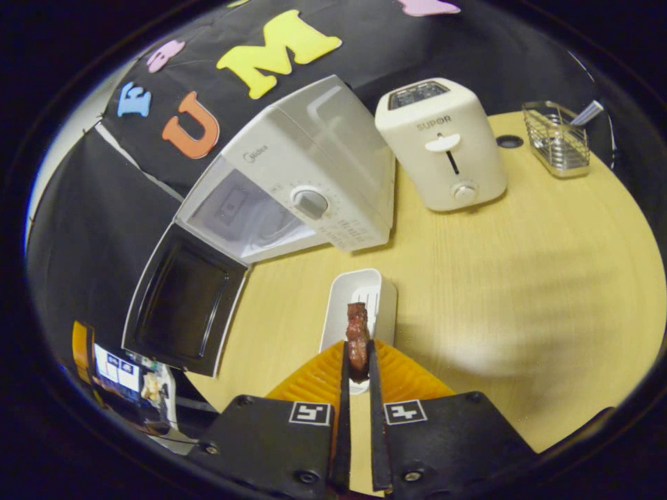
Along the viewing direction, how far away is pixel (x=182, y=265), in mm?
About 418 mm.
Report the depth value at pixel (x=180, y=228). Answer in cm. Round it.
About 42 cm.
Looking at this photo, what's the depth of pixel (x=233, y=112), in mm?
About 563 mm.
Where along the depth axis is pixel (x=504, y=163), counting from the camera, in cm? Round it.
About 25 cm.
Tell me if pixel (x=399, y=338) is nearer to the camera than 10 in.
Yes.
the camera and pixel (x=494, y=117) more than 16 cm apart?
Yes.
